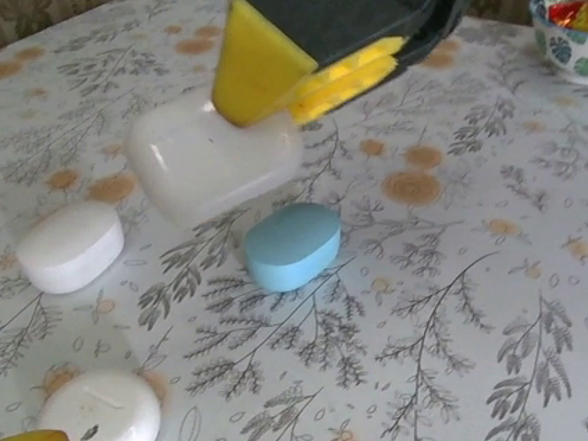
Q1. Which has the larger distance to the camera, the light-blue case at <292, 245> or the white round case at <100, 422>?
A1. light-blue case

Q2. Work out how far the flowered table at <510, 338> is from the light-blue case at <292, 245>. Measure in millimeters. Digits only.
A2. 123

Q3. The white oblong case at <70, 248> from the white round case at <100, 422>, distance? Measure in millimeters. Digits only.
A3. 110

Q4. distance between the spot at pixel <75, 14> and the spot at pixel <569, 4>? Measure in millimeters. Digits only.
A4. 536

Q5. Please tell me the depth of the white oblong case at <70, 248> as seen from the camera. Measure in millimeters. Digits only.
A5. 295

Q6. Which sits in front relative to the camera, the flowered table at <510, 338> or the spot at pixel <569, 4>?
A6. flowered table at <510, 338>

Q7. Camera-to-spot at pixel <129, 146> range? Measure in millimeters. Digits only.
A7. 193

